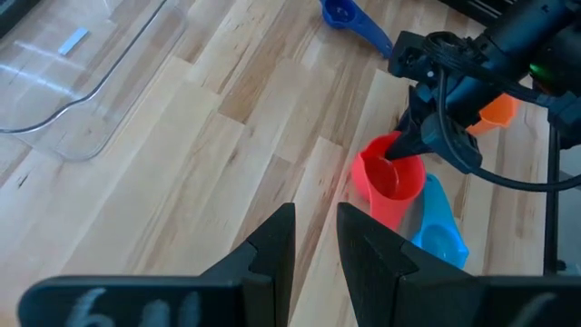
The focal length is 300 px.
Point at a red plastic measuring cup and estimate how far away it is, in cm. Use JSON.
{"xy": [390, 181], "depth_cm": 36.2}
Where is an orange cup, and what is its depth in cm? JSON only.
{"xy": [499, 113], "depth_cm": 40.9}
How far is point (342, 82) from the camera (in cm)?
41.3
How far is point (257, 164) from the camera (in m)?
0.347
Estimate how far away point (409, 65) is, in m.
0.277
